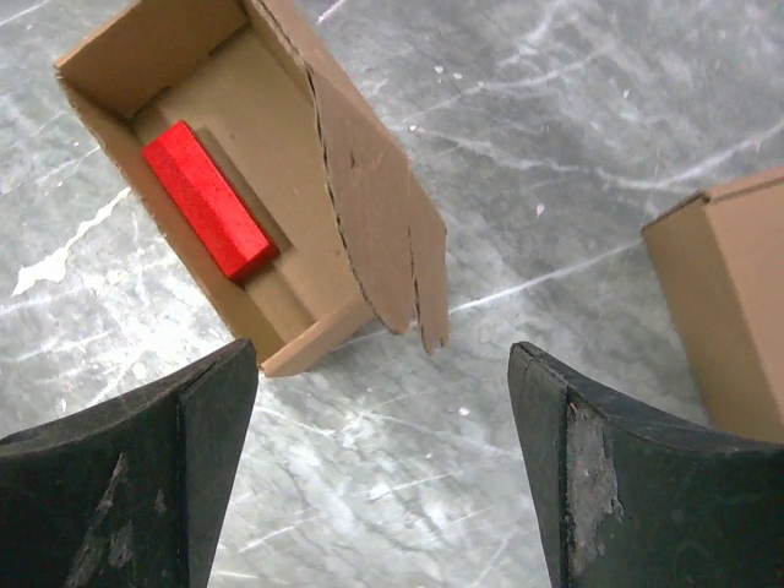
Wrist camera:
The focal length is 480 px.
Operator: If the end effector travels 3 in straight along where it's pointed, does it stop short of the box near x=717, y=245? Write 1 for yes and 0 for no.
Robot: 0
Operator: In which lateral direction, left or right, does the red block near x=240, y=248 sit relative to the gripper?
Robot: Left
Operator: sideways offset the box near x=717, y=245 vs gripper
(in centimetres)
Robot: Right by 12.0 cm
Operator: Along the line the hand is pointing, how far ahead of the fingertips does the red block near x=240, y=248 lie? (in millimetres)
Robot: 86 mm
